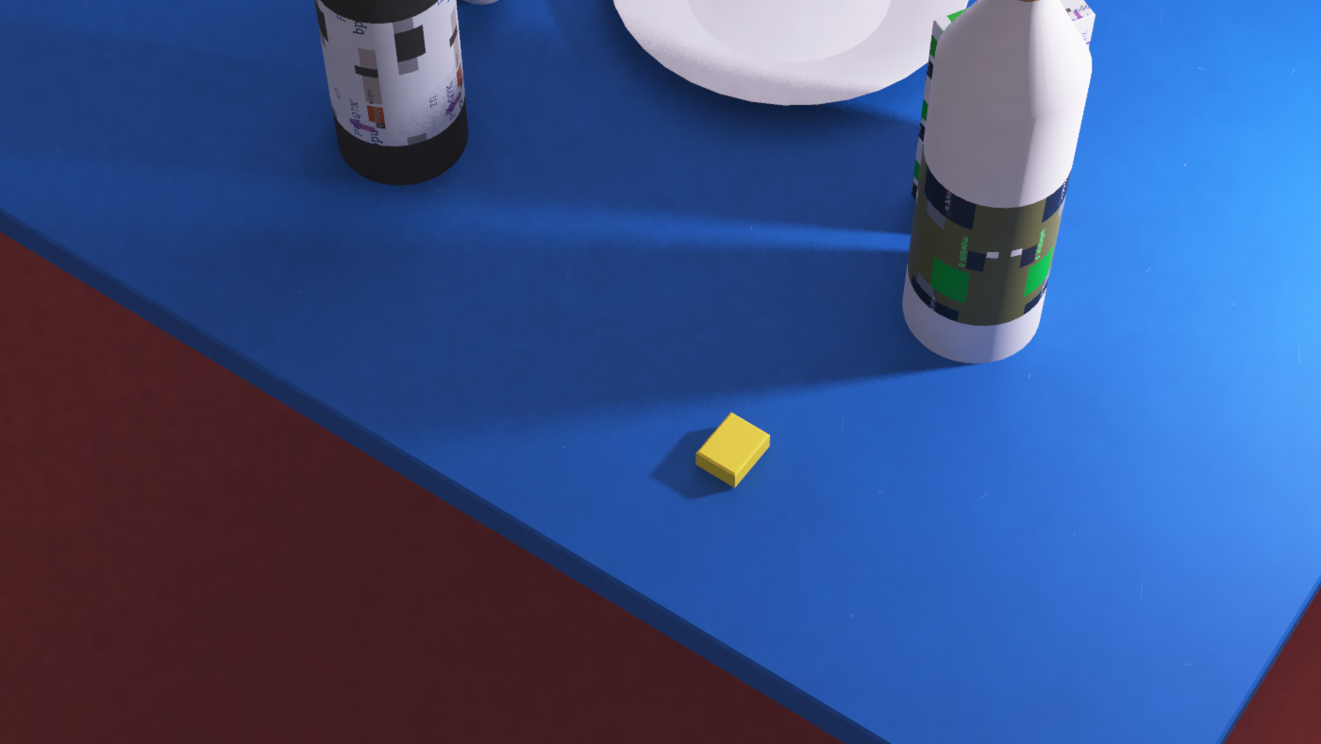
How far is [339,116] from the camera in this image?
5.319 feet

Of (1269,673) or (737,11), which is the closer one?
(737,11)

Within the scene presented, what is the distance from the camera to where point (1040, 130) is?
4.548ft

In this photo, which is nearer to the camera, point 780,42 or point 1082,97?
point 1082,97

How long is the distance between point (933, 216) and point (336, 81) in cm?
39.7

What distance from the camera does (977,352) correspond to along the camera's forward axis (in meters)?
1.556

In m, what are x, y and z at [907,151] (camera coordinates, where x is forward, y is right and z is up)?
(1.666, 0.165, 0.147)

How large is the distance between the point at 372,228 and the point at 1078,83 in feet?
1.613

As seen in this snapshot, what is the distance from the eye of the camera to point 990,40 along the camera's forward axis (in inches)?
53.62

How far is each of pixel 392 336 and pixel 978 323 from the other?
0.368 meters

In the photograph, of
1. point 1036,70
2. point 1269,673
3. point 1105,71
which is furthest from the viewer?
point 1269,673

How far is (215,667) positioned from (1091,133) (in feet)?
3.779

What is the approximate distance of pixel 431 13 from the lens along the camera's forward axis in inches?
60.44

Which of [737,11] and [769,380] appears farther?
[737,11]

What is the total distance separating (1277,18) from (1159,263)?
241 millimetres

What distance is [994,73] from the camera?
1.367 metres

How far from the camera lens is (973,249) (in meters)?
1.474

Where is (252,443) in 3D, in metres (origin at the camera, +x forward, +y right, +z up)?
(2.599, -0.426, -0.074)

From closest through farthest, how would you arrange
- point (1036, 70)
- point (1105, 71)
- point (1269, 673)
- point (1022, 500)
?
point (1036, 70)
point (1022, 500)
point (1105, 71)
point (1269, 673)

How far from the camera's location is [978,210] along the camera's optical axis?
56.84 inches

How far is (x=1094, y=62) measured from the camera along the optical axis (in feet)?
5.616

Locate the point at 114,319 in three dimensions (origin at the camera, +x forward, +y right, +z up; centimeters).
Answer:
(269.1, -59.0, 5.7)

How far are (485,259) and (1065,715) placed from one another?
0.477m
